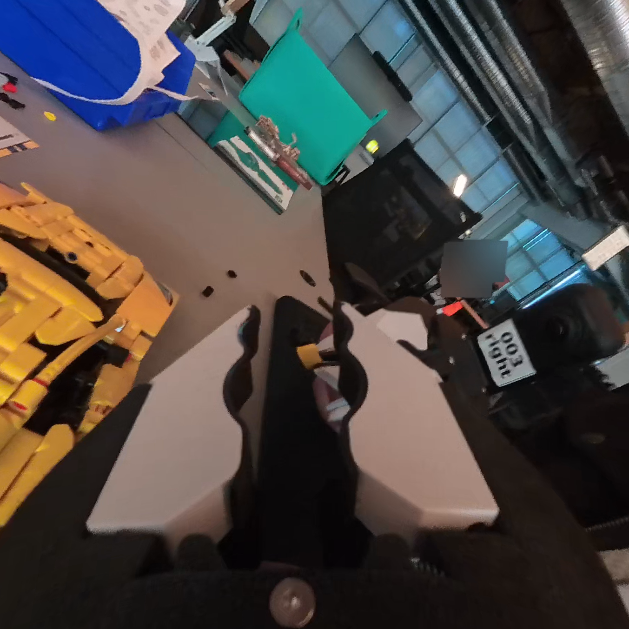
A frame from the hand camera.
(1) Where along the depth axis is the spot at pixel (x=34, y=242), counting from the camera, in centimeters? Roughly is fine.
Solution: about 20 cm
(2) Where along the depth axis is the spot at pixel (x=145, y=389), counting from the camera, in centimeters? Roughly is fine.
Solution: about 9 cm
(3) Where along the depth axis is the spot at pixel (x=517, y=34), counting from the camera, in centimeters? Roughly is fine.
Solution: about 445 cm
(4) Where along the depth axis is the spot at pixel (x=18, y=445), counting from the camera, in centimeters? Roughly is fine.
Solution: about 12 cm
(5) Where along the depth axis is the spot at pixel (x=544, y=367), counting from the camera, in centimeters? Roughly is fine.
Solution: about 23 cm
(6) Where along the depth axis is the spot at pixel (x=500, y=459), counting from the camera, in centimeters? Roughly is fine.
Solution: about 7 cm
